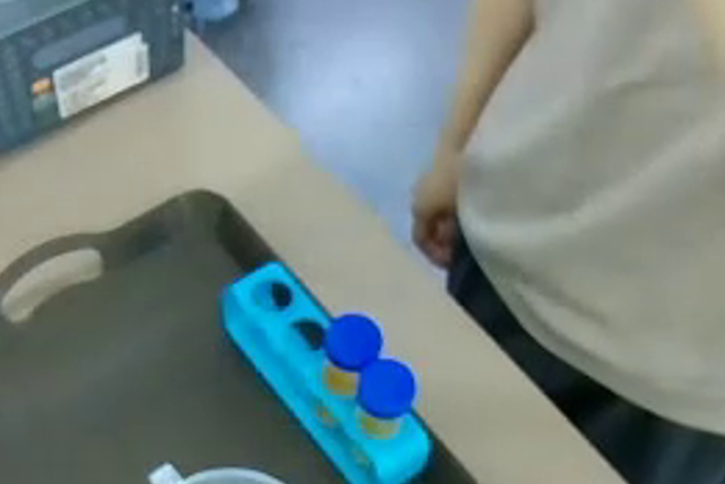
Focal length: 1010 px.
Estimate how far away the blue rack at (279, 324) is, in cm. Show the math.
True span ≈ 17.3 cm
Edge pixels: (242, 278), (407, 480)
Apparent span = √((407 − 242)² + (480 − 278)²) = 261 px
Distance from the camera = focal length × true span ÷ apparent span = 1010 × 17.3 ÷ 261 = 66.9 cm
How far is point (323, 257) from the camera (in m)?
0.756
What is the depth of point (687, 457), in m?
0.795
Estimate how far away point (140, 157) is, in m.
0.805
